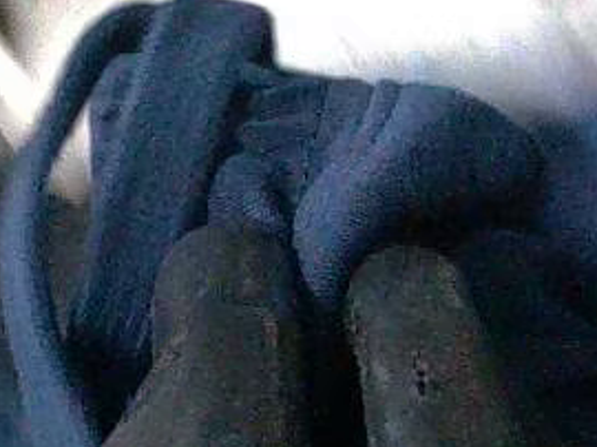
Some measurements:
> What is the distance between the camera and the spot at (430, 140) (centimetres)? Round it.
About 10 centimeters
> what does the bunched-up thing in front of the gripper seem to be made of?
soft woven or knit fabric
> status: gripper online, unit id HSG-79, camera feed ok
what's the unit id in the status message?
the unit id is HSG-79.
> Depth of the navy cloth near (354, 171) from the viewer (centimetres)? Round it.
About 9 centimeters
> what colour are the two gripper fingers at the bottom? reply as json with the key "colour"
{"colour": "dark grey"}
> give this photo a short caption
gripper fingers at some bunched-up fabric
